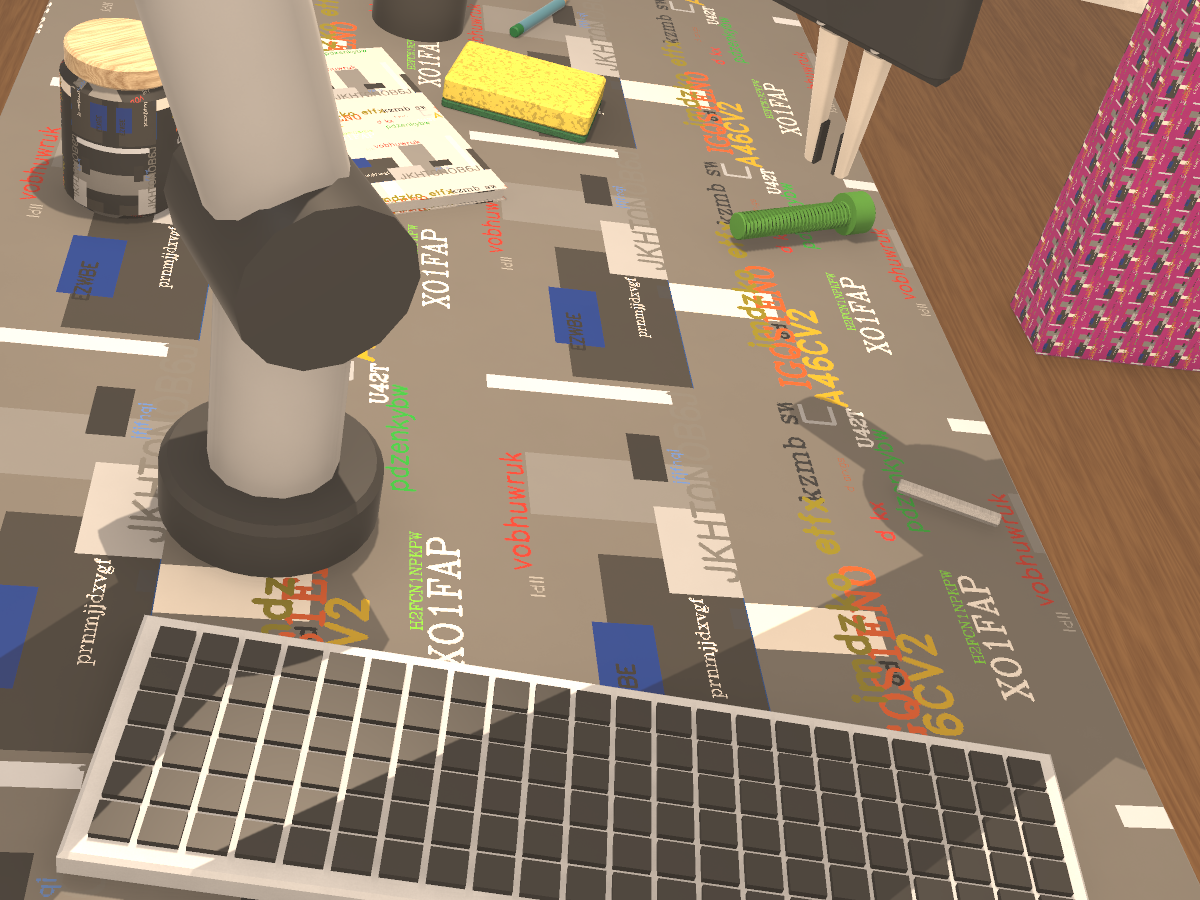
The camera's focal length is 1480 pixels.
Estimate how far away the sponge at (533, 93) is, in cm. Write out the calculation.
True span ≈ 11.6 cm
Opposite edges: (449, 71), (597, 111)
Span in the image = √((597 - 449)² + (111 - 71)²) = 153 px
Distance from the camera = focal length · true span / span in the image = 1480 · 11.6 / 153 = 112.2 cm
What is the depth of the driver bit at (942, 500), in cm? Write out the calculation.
True span ≈ 6.1 cm
Opposite edges: (898, 485), (999, 520)
Span in the image = √((999 - 898)² + (520 - 485)²) = 107 px
Distance from the camera = focal length · true span / span in the image = 1480 · 6.1 / 107 = 84.4 cm
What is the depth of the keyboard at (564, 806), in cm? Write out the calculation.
True span ≈ 43.2 cm
Opposite edges: (97, 743), (1082, 877)
Span in the image = √((1082 - 97)² + (877 - 743)²) = 994 px
Distance from the camera = focal length · true span / span in the image = 1480 · 43.2 / 994 = 64.3 cm
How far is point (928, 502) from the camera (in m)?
0.867
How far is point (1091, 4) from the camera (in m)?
3.444
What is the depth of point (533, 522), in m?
0.788
